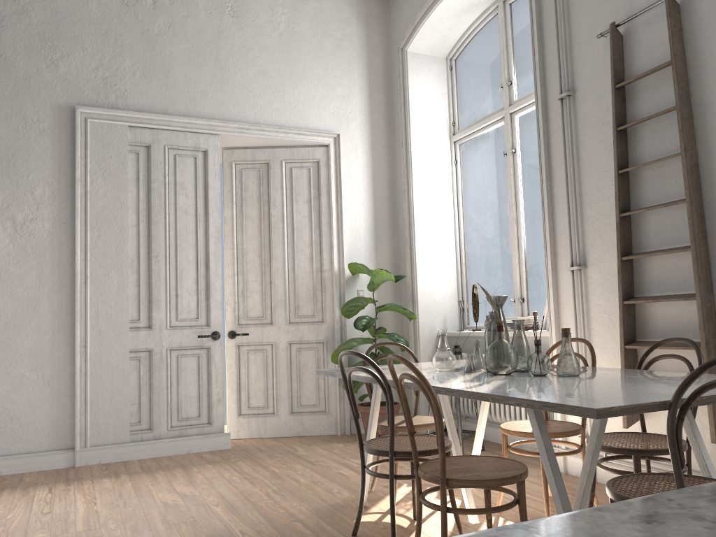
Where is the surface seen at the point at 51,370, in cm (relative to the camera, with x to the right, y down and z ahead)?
(-243, 76, 492)

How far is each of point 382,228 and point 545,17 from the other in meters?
2.58

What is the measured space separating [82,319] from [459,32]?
4.35 m

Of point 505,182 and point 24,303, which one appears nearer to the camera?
point 24,303

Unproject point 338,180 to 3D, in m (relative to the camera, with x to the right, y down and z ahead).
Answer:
(-0.20, -0.91, 6.09)

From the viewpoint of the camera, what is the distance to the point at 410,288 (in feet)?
19.8

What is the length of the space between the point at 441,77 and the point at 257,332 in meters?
3.16

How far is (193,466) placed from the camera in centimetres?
478

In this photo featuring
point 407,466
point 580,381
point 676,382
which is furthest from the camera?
point 407,466

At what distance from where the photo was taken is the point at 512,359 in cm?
286

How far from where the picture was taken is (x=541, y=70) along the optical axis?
4.36m

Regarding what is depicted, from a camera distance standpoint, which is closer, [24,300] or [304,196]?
[24,300]

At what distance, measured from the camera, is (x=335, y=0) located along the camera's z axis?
248 inches

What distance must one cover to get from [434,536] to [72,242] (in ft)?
12.2

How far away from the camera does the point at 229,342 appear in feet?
19.5

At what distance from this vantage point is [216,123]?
563 centimetres

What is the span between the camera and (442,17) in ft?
19.1

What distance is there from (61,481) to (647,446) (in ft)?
12.6

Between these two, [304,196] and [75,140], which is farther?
[304,196]

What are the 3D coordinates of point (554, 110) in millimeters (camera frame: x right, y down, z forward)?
(1356, -1128, 4271)

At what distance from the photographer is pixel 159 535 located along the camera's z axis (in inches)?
125

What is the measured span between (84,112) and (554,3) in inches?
149

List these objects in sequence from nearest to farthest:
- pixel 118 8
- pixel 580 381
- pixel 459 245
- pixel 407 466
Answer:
pixel 580 381 < pixel 407 466 < pixel 118 8 < pixel 459 245
